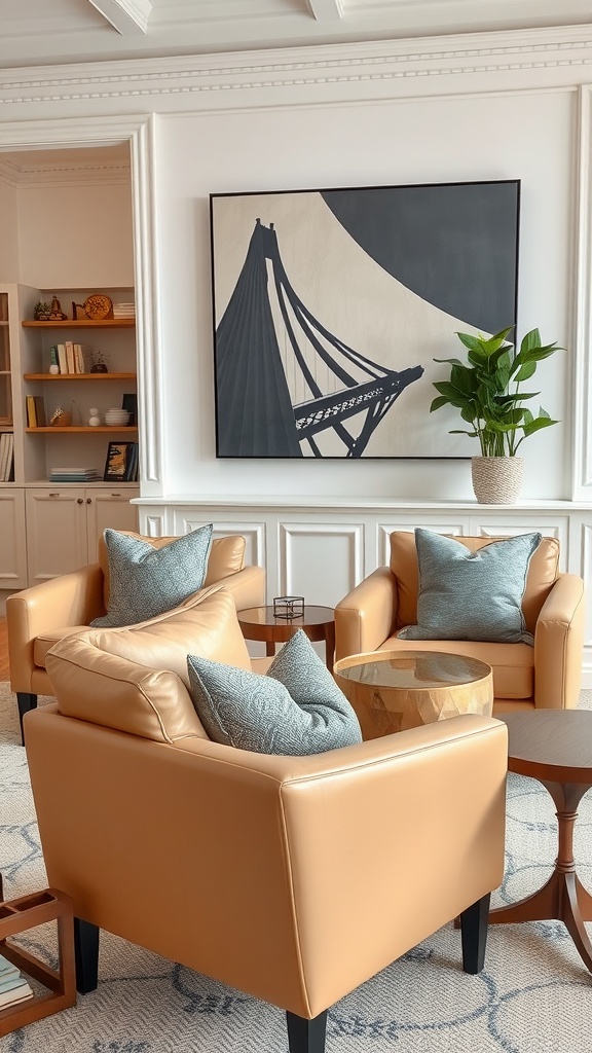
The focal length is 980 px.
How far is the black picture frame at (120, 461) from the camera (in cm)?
641.8
